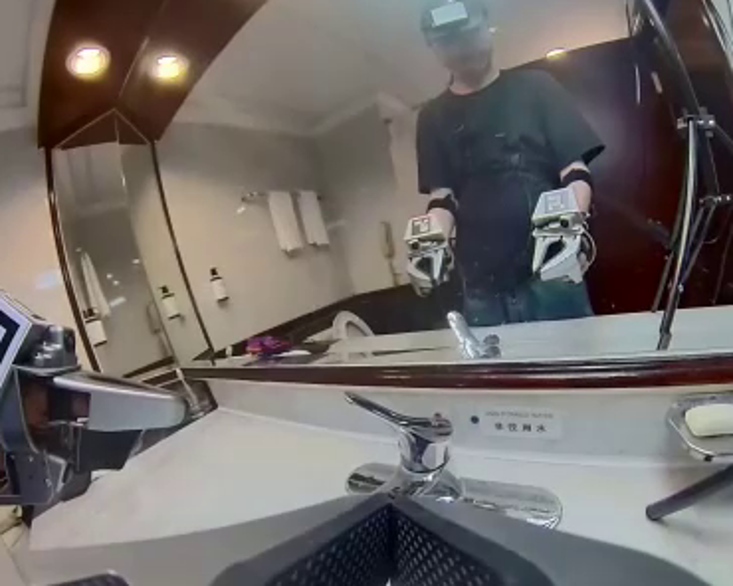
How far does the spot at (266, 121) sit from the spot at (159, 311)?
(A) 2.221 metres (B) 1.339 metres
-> (B)
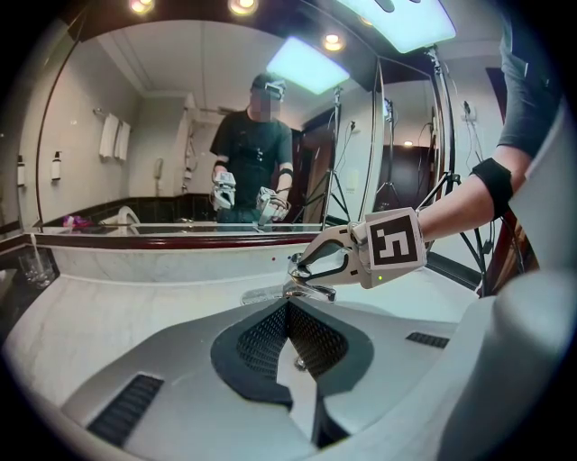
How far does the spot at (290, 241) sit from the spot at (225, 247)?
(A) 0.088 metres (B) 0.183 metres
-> (B)
